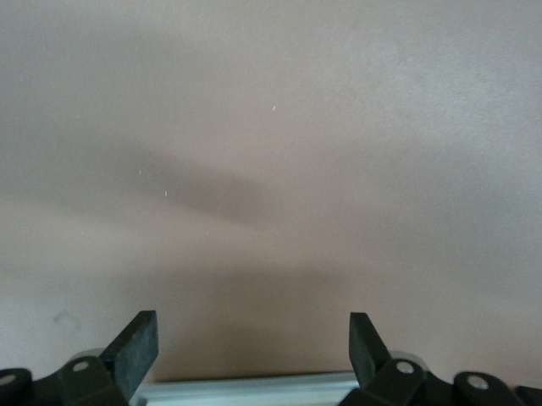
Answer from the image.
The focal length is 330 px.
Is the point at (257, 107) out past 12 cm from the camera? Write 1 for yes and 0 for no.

1

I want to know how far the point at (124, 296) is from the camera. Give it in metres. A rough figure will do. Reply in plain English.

The point at (124, 296) appears at a camera distance of 0.31 m.

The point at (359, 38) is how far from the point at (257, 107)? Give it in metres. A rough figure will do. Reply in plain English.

distance from the point at (257, 107) to the point at (359, 38) is roughly 0.08 m

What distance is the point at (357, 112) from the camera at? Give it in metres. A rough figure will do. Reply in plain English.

Seen from the camera, the point at (357, 112) lies at a depth of 0.24 m.

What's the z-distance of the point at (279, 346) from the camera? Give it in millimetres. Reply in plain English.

The point at (279, 346) has a depth from the camera of 332 mm.

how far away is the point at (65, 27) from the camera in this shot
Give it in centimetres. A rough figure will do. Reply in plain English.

Along the camera's viewing axis, the point at (65, 27) is 22 cm out.

